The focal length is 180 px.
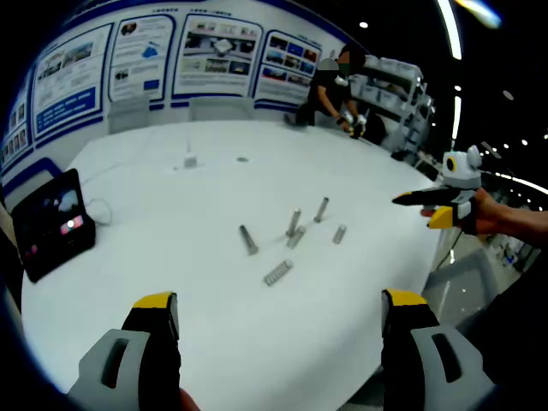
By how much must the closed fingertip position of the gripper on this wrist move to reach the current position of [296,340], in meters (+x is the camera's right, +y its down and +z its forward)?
(0.021, 0.104, 0.068)

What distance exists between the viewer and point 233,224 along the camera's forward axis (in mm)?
324

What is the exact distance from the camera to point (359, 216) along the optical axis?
0.44 metres

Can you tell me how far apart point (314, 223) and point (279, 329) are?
0.23 metres

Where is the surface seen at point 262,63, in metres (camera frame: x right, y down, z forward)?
(-0.179, -1.815, 1.717)

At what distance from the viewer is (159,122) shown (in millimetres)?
1538

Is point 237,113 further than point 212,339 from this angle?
Yes

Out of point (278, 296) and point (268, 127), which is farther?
point (268, 127)

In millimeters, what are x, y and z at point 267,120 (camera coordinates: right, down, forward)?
(-130, -1263, 2343)

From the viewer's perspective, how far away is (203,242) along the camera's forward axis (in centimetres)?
27.6

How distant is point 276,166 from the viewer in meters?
0.56

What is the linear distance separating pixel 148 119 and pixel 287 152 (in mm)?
1524

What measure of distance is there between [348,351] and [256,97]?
8.193 feet

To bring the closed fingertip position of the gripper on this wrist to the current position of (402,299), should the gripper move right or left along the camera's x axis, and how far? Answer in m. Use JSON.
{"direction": "right", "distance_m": 0.069}

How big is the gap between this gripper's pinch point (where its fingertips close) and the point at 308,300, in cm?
14.4

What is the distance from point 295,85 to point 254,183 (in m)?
2.46

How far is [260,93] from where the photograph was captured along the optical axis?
79.14 inches

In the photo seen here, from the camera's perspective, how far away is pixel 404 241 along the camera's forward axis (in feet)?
1.28

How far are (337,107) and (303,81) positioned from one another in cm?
129.5

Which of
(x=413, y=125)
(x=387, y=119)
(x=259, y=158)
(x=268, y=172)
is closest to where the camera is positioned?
(x=268, y=172)

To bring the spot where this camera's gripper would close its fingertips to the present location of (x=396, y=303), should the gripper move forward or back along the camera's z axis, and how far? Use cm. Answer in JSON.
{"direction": "back", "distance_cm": 4.0}

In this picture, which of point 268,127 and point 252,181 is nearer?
point 252,181

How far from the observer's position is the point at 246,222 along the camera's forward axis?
33.7 centimetres

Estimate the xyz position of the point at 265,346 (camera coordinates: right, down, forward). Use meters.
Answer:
(-0.013, 0.162, 0.172)

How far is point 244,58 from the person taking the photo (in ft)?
5.13

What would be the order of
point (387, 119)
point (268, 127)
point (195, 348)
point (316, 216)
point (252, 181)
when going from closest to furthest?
point (195, 348), point (316, 216), point (252, 181), point (268, 127), point (387, 119)

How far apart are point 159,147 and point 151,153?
5.8 cm
